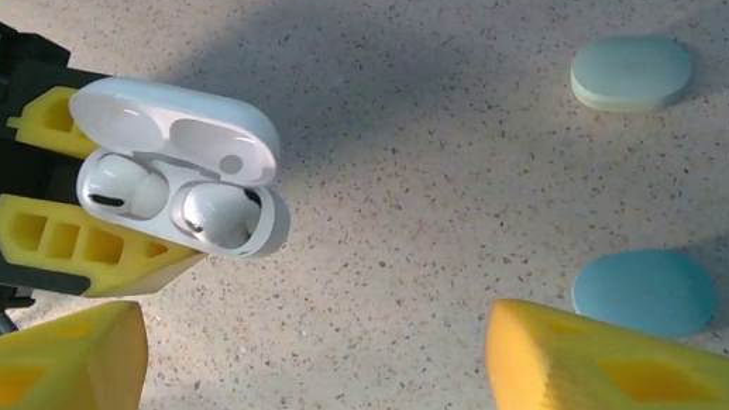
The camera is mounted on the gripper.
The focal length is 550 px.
Scanning sideways across the image, starting from which edge, left or right, would the deeper teal case located at 643,293 turn up sooner? Return JSON.

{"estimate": "right"}

In a left-to-right mirrored copy of this picture, which half holds the part of the deeper teal case located at 643,293: left or right? Return JSON.

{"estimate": "left"}

